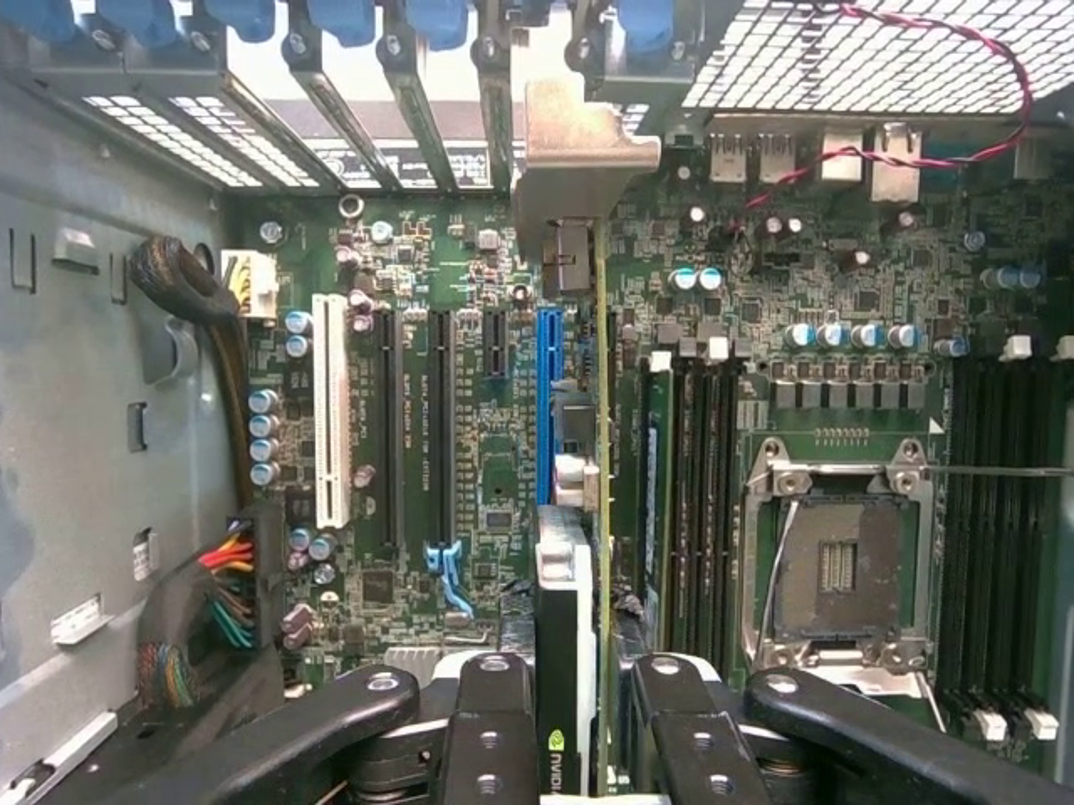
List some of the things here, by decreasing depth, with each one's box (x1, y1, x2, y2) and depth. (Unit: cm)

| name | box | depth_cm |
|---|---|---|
| green computer motherboard | [238, 154, 1071, 713] | 25.6 |
| blue pcie slot | [535, 309, 564, 505] | 24.8 |
| white pci slot | [312, 293, 351, 528] | 24.1 |
| multicolored wire bundle | [198, 522, 253, 649] | 22.3 |
| black power cable bundle | [138, 558, 216, 709] | 19.5 |
| multicolored wire bundle | [139, 642, 198, 708] | 18.9 |
| black power cable bundle | [131, 236, 253, 508] | 18.8 |

